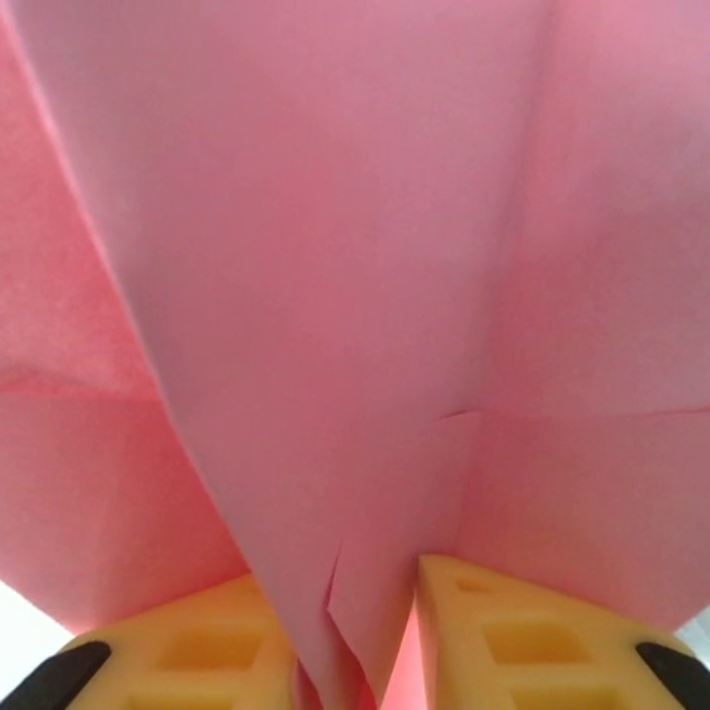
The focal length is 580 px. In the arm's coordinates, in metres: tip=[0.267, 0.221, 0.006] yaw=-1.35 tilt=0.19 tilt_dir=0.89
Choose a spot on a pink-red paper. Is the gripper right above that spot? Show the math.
Pink-red paper: pixel (586, 354)
Going straight down, the gripper lands at: (376, 581)
Error right in the image ≈ 0.028 m
Error up in the image ≈ 0.039 m
Image right, in the arm's axes = (cos(yaw), sin(yaw)) = (cos(-1.35), sin(-1.35)) = (0.219, -0.976)
Image up, in the arm's axes = (-sin(yaw), cos(yaw)) = (0.976, 0.219)
Move = error right × image right + error up × image up = 0.028 × (0.219, -0.976) + 0.039 × (0.976, 0.219) = (0.044, -0.019) m
Target = tip + move = (0.267, 0.221) + (0.044, -0.019) = (0.311, 0.202) m
Distance to move = √(0.044² + (-0.019)²) = 0.048 m
Lined up (within 0.02 m)? 0.048 ≥ 0.02, so no
